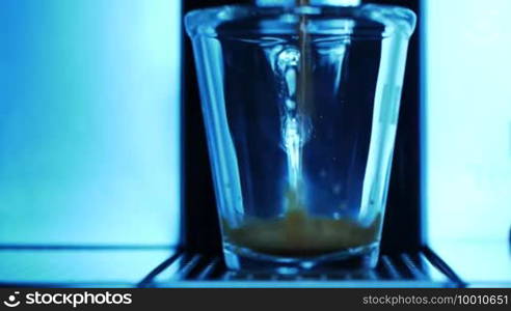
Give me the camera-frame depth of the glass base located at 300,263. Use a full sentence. Relative to the camera, the glass base located at 300,263 sits at a depth of 34.2 cm.
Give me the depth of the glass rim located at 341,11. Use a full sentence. Relative to the camera, the glass rim located at 341,11 sits at a depth of 34.4 cm.
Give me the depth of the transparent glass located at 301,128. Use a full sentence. Relative to the camera, the transparent glass located at 301,128 sits at a depth of 35.4 cm.
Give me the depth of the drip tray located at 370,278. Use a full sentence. Relative to the camera, the drip tray located at 370,278 sits at a depth of 33.5 cm.
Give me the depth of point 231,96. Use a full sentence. Relative to the camera, point 231,96 sits at a depth of 35.5 cm.
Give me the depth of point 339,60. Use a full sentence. Relative to the camera, point 339,60 sits at a depth of 35.3 cm.
